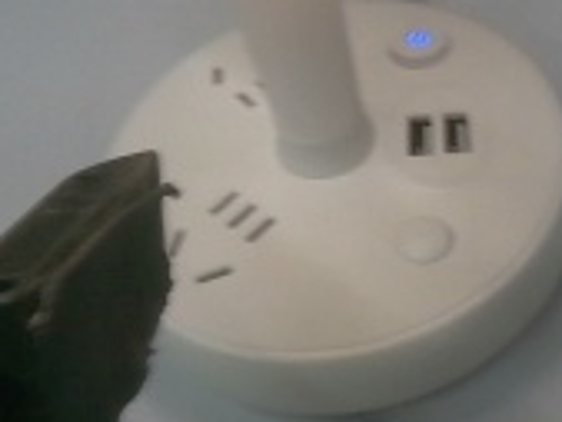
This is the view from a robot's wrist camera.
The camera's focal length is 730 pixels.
The scene depth at the blue-lit button at [417, 41] is 189 mm.
Taking depth into account, pixel [224, 211] and the round white button at [420, 244] are 47 mm apart.
The range from the camera to the round white button at [420, 244] is 152 mm.
Looking at pixel [61, 94] and pixel [241, 370], what sits nearer the lens is pixel [241, 370].
The photo places pixel [320, 117] at a depth of 157 mm.
In this image, the depth of pixel [224, 211] is roughly 170 mm.
